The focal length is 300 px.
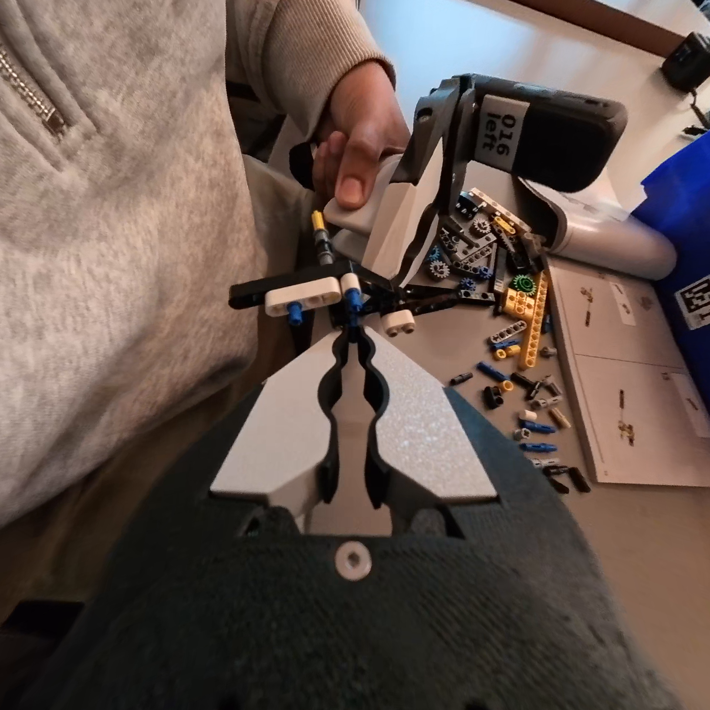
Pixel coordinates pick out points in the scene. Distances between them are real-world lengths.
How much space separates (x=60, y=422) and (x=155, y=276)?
6.9cm

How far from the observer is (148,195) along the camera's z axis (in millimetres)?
134

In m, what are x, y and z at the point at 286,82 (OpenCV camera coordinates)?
(-0.048, -0.192, 0.210)

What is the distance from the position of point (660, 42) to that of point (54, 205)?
98.8 centimetres

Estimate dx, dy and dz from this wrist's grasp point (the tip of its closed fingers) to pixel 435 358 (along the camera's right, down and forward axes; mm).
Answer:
(58, 17, 63)

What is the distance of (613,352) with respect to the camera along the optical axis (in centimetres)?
24.7

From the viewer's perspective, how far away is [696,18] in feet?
2.081

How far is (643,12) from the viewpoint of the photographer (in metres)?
0.567

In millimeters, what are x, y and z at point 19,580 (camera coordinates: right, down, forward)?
(-175, 118, 155)

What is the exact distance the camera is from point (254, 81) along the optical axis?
22.7 cm

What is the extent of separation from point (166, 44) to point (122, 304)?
110mm

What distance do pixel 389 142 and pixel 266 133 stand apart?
1.146 meters

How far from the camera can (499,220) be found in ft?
0.917

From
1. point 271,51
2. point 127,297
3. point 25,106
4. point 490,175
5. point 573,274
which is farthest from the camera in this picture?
point 490,175

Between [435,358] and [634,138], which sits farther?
[634,138]

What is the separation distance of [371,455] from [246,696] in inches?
1.74

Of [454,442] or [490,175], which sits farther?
[490,175]

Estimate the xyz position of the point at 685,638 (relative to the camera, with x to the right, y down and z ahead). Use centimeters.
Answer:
(19.5, 16.7, 17.6)

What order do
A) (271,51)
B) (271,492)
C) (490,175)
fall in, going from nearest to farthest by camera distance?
1. (271,492)
2. (271,51)
3. (490,175)

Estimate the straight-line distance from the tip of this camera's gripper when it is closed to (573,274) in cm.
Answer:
23.4

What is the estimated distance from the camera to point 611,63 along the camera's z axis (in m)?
0.508

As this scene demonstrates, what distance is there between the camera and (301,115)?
21.9 centimetres

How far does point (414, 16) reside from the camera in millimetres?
423

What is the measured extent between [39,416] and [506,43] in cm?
69.5

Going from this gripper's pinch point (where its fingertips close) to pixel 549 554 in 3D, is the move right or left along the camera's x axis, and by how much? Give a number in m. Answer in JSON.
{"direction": "right", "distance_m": 0.035}

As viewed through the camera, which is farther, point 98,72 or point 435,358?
point 435,358

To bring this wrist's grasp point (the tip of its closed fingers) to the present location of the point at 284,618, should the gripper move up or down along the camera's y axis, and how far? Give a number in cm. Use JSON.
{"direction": "down", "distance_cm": 5.3}
